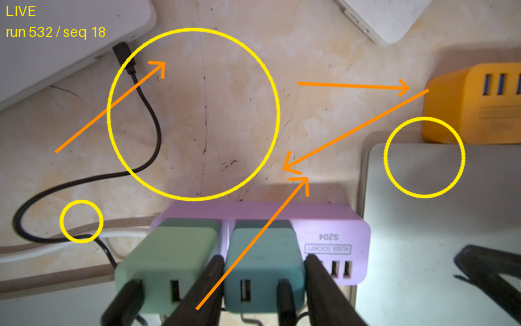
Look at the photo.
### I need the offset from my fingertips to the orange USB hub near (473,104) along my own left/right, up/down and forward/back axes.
right by 0.139 m, up by 0.065 m, forward by 0.060 m

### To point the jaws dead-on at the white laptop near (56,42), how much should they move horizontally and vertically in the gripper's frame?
left by 0.144 m, up by 0.099 m

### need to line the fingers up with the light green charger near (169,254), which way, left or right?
left

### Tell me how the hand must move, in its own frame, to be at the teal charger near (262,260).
left by 0.000 m, up by 0.009 m, back by 0.004 m

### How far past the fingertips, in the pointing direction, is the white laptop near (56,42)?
0.087 m

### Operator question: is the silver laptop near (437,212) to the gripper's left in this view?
nope

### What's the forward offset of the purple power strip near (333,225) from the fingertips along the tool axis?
0.034 m

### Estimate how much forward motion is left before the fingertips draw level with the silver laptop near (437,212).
0.051 m

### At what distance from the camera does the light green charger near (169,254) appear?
0.092 m

